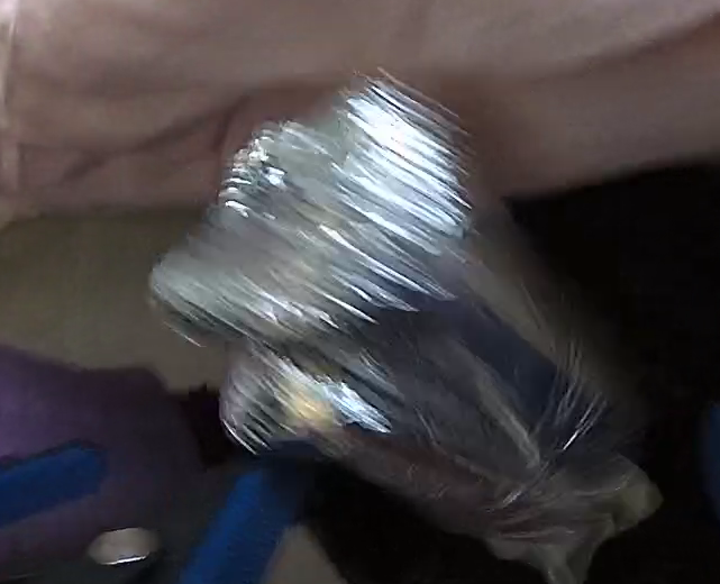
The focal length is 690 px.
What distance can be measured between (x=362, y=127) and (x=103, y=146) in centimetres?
8.2

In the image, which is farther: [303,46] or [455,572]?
[455,572]

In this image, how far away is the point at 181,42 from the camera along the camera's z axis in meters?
0.105

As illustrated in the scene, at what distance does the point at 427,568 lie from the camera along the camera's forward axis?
0.305 m

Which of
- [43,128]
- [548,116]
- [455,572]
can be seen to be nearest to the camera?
[548,116]

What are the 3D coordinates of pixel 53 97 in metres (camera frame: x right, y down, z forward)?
(-0.065, -0.038, 0.129)

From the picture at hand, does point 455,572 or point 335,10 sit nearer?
point 335,10

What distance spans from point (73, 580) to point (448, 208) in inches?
2.53

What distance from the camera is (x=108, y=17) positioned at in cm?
10.6

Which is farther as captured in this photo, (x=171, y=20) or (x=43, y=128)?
(x=43, y=128)

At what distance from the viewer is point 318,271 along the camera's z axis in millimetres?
88

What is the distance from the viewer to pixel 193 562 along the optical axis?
0.253 feet

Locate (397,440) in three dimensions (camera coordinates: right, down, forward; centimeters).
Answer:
(0.5, 2.1, 9.4)

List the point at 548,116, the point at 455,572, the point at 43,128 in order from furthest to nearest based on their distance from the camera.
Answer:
1. the point at 455,572
2. the point at 43,128
3. the point at 548,116

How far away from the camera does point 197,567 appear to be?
7.6 centimetres

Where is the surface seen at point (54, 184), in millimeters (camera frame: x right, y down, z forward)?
(-84, -27, 174)

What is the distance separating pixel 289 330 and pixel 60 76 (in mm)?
75

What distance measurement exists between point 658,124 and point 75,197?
15.4cm

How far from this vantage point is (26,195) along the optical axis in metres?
0.188

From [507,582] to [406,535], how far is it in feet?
0.179

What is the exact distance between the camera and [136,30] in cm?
10.6

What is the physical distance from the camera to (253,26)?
0.097 m
